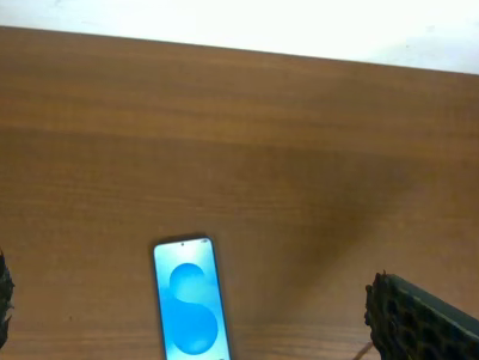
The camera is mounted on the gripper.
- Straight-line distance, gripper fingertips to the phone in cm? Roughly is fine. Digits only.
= 40
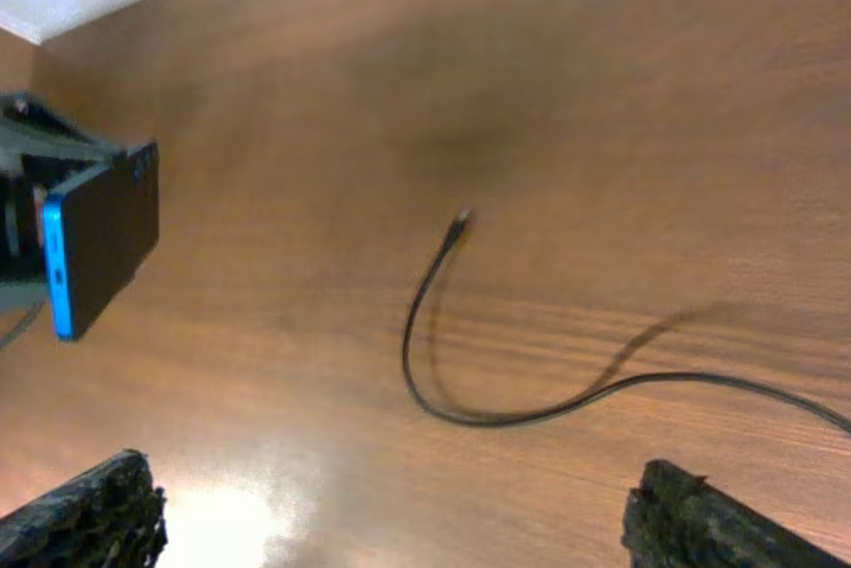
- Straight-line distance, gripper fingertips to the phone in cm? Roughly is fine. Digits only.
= 25
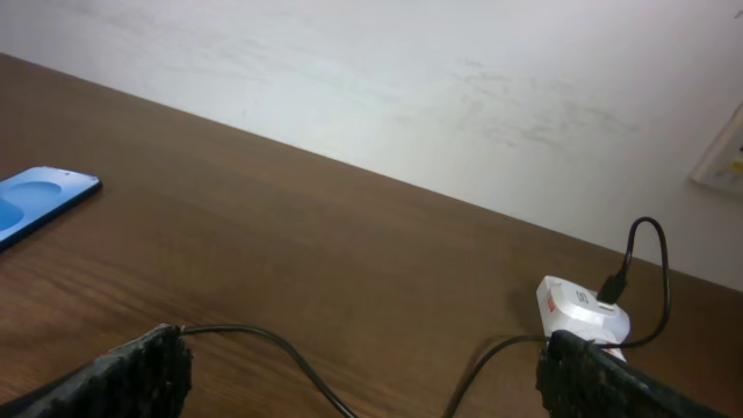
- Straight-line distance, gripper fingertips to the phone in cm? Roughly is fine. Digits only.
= 44
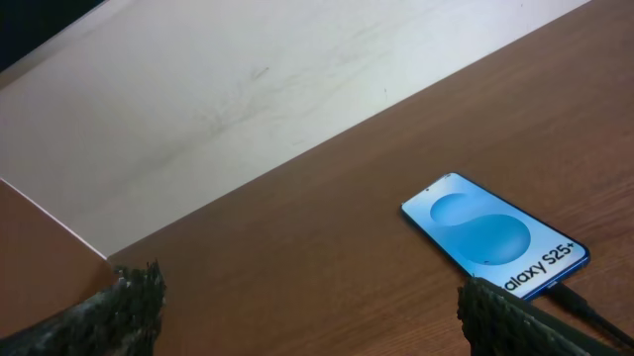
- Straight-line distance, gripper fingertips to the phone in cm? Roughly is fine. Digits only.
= 22
